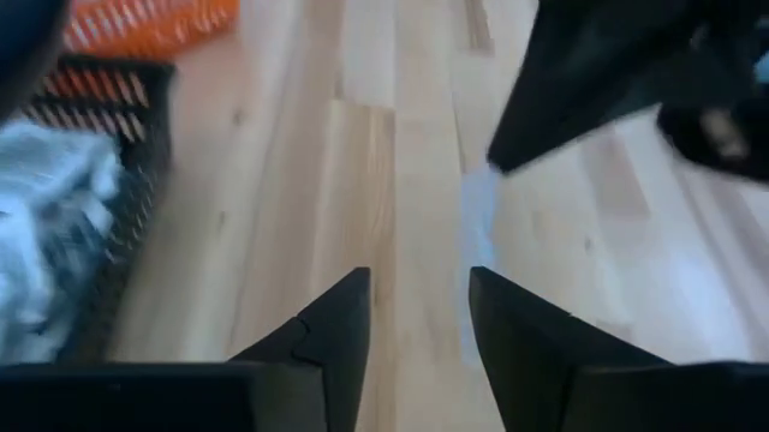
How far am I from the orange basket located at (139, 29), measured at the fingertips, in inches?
9.6 in
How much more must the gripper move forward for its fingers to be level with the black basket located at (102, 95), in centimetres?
11.0 cm
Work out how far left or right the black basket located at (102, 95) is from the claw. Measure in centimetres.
left 15.6 cm
